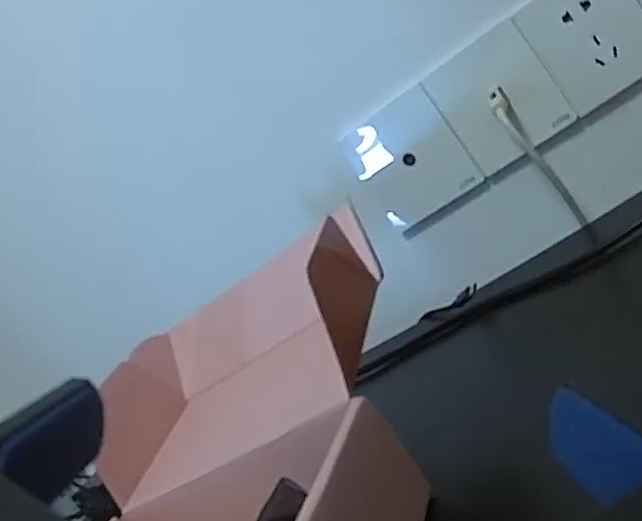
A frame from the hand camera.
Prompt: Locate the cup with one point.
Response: No cup in this image.

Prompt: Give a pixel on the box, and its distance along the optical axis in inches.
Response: (264, 455), 12.2 inches

